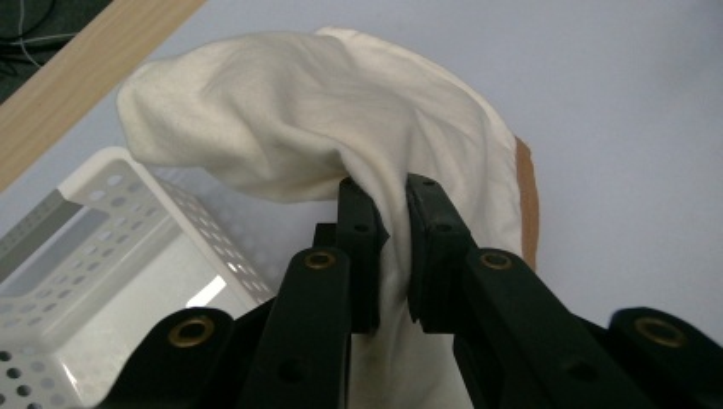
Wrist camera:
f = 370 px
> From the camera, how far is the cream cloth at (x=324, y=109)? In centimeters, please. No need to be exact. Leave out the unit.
11
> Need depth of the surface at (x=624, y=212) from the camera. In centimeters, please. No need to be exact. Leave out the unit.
23
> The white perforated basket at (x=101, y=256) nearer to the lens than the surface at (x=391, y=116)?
no
